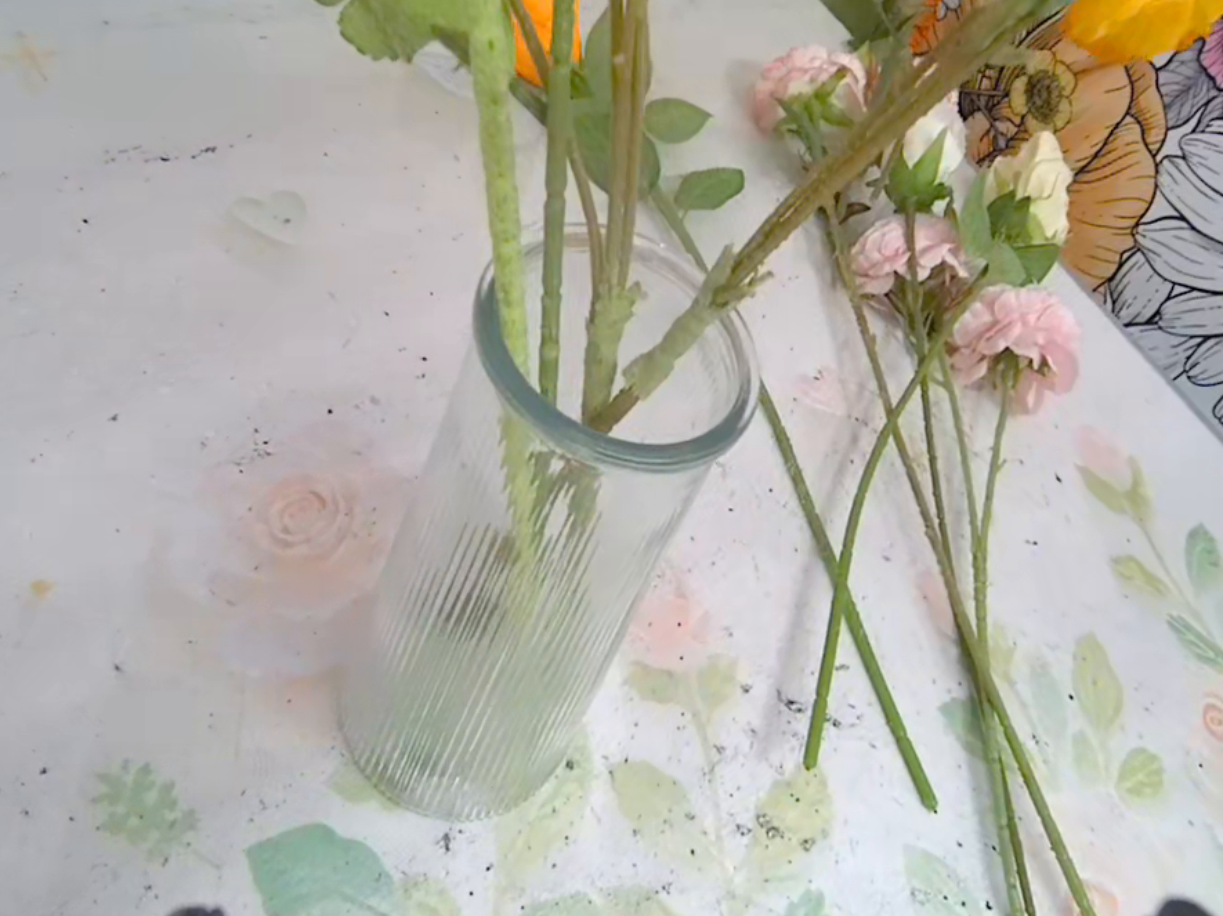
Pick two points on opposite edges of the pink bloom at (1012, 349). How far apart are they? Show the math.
True size ≈ 7.2 cm
Edge pixels: (950, 349), (1078, 349)
Apparent size = 1078 - 950 = 128 px
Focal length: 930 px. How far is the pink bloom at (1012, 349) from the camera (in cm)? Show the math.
Depth = focal length × true size / apparent size = 930 × 7.2 / 128 = 52.3 cm
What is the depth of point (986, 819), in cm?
41.1
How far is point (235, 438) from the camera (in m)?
0.378
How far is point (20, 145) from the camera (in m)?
0.416
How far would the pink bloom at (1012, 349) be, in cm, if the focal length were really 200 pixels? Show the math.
Depth = focal length × true size / apparent size = 200 × 7.2 / 128 = 11.2 cm
